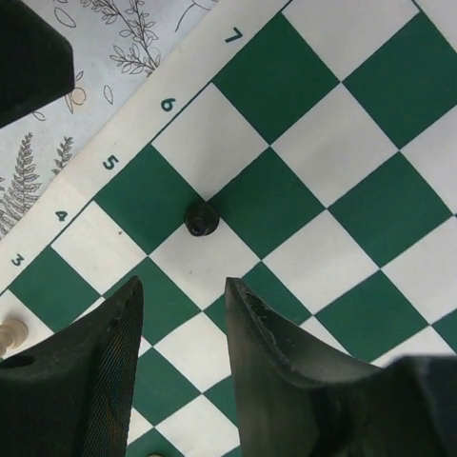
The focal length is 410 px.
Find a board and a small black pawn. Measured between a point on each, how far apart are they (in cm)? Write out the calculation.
Board: pixel (358, 121), depth: about 16.7 cm
Small black pawn: pixel (201, 219), depth: about 17.7 cm
Gap across the image: about 7.5 cm
Depth gap = 17.7 - 16.7 = 1.0 cm
Straight-line distance = sqrt(gap across the image^2 + depth gap^2) = sqrt(7.5^2 + 1.0^2) = 7.6 cm
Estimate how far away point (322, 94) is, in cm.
16.6
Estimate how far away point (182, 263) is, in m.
0.197
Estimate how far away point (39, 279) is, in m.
0.212
